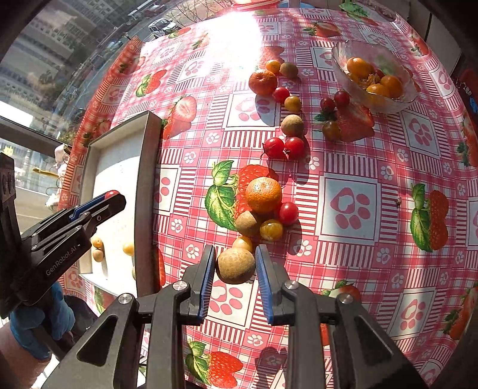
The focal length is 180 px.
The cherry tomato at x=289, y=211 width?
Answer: about 2.0cm
